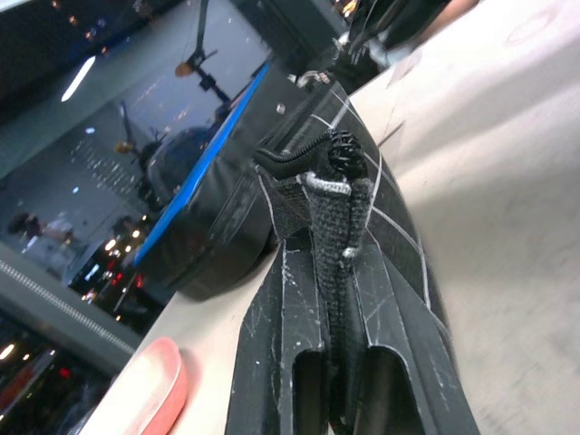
Compute the depth of pixel 517,123 in camera coordinates. I need it in inches.

Approx. 10 inches

How far back from the lens is pixel 488,14, in inches?

Approx. 18 inches

Quick sanity check: pixel 301,313 more than 3 inches out from the camera?

No

